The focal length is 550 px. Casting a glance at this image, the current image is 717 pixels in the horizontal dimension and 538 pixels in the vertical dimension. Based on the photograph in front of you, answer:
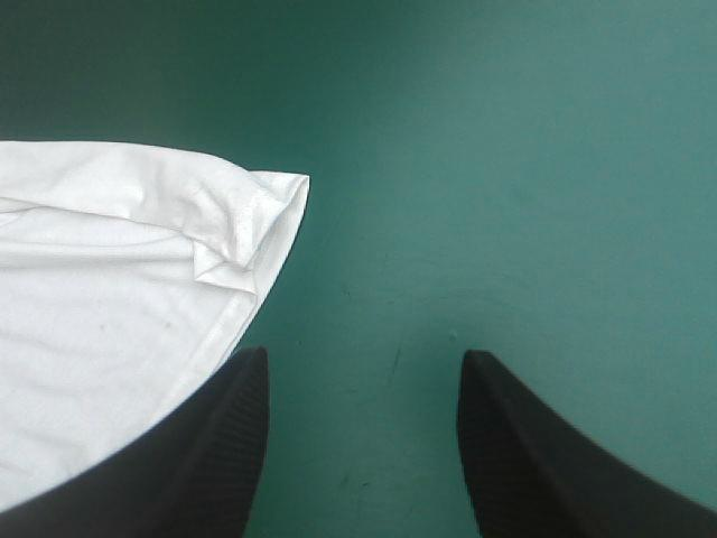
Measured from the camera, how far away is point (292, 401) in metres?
0.335

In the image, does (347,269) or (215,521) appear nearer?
(215,521)

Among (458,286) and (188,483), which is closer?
(188,483)

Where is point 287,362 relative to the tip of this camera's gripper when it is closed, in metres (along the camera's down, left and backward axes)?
(0.041, 0.044, -0.217)

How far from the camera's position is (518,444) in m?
0.084

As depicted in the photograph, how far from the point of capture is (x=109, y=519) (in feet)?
0.201

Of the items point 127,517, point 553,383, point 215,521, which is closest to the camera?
point 127,517

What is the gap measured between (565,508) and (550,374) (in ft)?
0.867

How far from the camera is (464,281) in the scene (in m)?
0.332

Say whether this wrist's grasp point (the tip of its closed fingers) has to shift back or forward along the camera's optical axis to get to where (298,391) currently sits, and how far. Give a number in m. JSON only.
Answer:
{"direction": "forward", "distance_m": 0.213}

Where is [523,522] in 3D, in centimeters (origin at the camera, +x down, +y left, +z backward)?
(4.1, -2.4, -8.1)

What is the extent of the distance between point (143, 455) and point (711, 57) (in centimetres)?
38.2

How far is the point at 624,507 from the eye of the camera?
2.60 inches

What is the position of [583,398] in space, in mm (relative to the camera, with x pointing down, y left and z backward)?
(86, -125, -308)

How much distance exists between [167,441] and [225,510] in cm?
1.8

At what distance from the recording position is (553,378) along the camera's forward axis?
312 millimetres

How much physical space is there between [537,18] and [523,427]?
334 millimetres

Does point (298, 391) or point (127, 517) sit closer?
point (127, 517)

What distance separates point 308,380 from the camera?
0.336 metres

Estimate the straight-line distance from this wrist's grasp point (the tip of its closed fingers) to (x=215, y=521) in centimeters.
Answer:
4.5

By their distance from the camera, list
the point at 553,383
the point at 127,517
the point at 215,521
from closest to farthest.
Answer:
the point at 127,517 → the point at 215,521 → the point at 553,383

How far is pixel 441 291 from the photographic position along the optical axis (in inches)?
13.10

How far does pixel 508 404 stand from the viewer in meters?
0.094

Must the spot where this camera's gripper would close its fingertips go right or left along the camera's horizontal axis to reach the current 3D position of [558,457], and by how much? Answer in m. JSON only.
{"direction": "right", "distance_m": 0.027}

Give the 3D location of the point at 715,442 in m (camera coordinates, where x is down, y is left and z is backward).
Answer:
(0.106, -0.190, -0.295)
